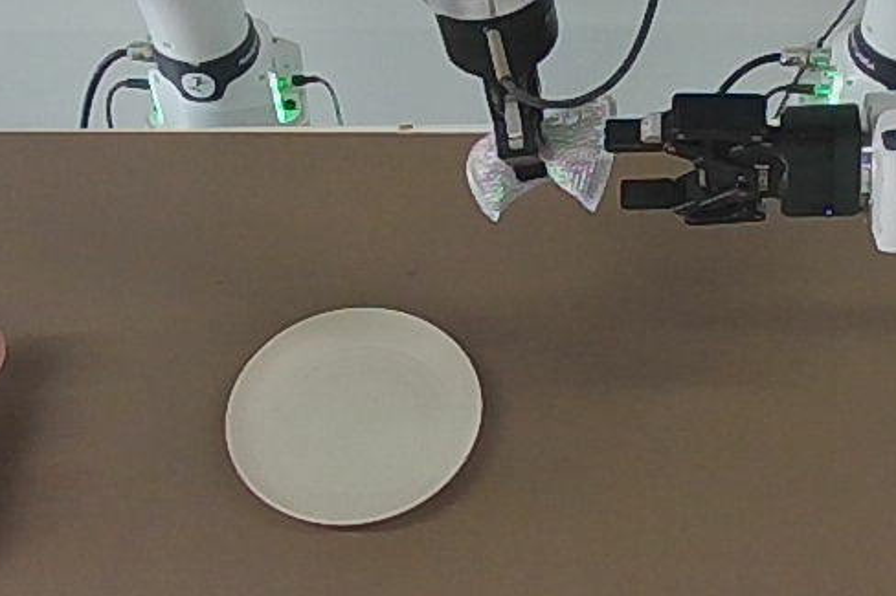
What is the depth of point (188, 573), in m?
0.939
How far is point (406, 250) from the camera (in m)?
1.148
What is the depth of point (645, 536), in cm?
96.6
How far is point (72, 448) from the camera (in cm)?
100.2
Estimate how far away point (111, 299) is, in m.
1.103
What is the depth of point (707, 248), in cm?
115.8
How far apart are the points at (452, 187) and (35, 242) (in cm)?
42.6
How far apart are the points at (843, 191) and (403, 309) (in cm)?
50.6
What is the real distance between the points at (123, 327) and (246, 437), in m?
0.194
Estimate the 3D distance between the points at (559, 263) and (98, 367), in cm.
45.2
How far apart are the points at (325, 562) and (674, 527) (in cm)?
29.8
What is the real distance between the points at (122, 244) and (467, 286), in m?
0.357
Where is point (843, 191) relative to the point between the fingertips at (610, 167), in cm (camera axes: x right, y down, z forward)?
14.7, 2.4, -5.4
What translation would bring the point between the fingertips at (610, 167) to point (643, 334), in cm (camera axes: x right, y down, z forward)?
4.6, 11.1, 31.2
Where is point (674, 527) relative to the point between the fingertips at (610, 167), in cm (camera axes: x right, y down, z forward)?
6.4, 27.9, 19.4
